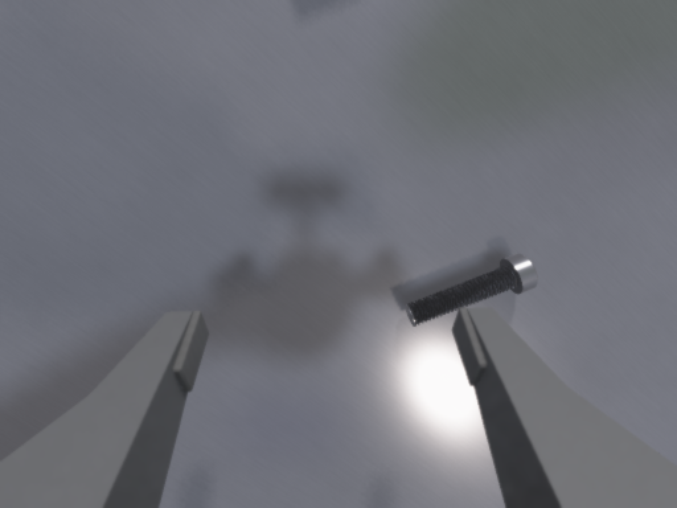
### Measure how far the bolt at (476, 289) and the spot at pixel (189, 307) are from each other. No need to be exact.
116 millimetres

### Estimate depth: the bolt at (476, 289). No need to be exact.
144 millimetres

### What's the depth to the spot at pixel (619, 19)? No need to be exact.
142 millimetres

